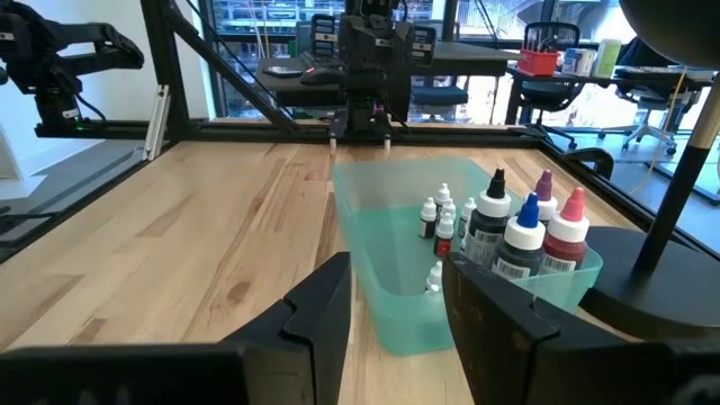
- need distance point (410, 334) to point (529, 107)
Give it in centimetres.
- 318.4 centimetres
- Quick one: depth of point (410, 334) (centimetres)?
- 26.6 centimetres
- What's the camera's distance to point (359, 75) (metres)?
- 0.664 metres
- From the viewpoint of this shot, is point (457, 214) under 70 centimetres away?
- yes
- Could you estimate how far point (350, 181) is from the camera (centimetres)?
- 47.9 centimetres
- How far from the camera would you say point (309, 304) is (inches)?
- 2.8 inches
